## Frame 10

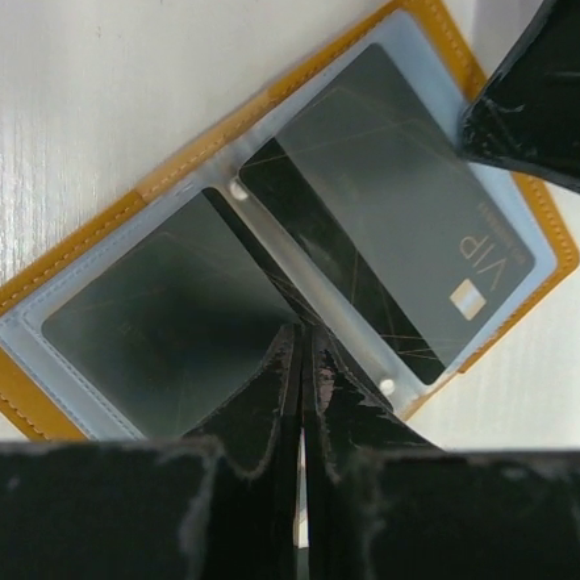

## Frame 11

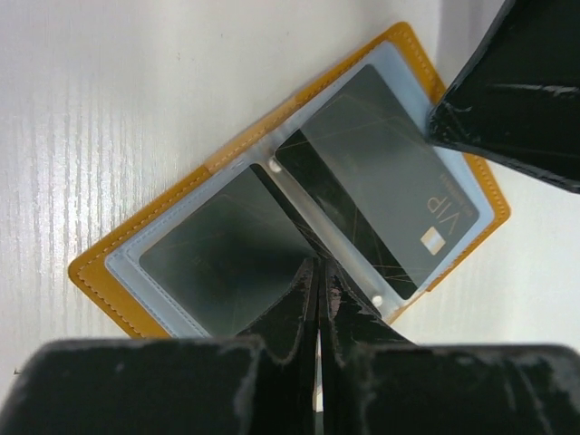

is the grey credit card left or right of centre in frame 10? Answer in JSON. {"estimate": "right"}
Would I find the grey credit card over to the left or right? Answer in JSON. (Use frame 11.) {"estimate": "right"}
